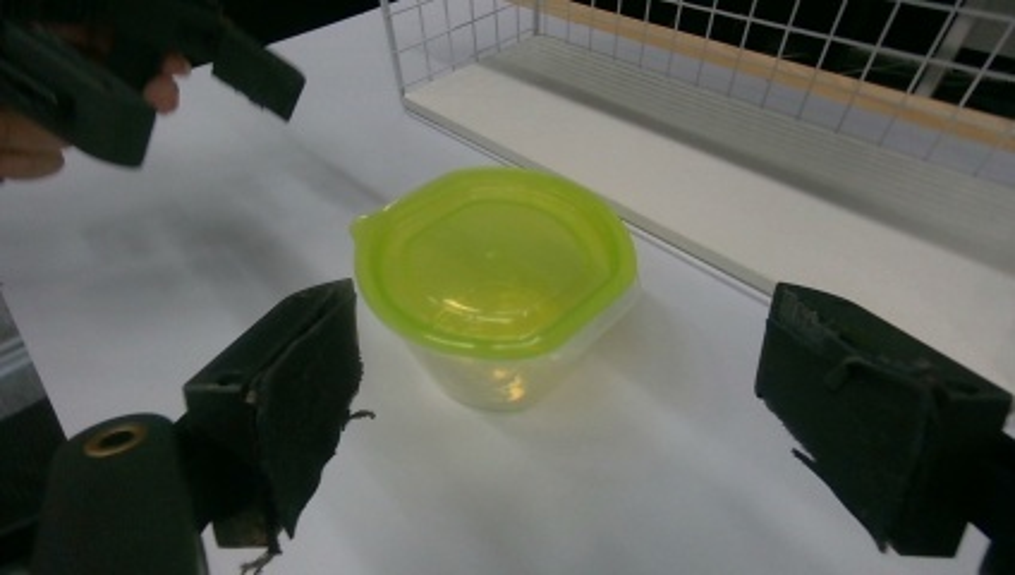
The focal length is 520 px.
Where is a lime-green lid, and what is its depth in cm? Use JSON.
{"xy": [494, 257], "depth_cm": 20.6}
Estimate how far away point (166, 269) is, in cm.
29.0
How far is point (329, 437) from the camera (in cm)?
8.1
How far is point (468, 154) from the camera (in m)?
0.361
